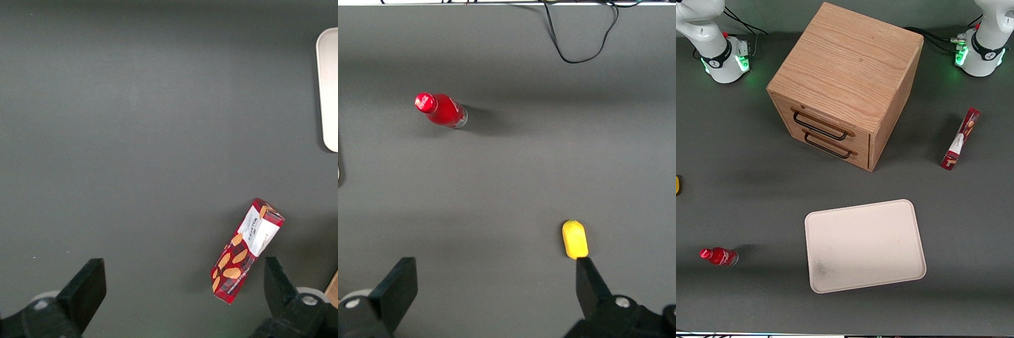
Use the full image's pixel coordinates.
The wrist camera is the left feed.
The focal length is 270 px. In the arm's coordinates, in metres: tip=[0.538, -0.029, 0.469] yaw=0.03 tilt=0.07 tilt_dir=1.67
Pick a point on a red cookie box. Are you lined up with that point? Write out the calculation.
Red cookie box: pixel (246, 250)
Going straight down, the gripper lands at: (197, 175)
Error right in the picture ≈ 0.102 m
Error up in the picture ≈ -0.148 m
Picture right, in the arm's axes = (cos(yaw), sin(yaw)) = (cos(0.03), sin(0.03)) = (1.000, 0.030)
Picture up, in the arm's axes = (-sin(yaw), cos(yaw)) = (-0.030, 1.000)
Move = error right * picture right + error up * picture up = 0.102 * (1.000, 0.030) + (-0.148) * (-0.030, 1.000) = (0.106, -0.145) m
Target = tip + move = (0.538, -0.029) + (0.106, -0.145) = (0.644, -0.174) m
Distance to move = sqrt(0.106^2 + (-0.145)^2) = 0.180 m
Lined up (within 0.02 m)? 0.180 >= 0.02, so no
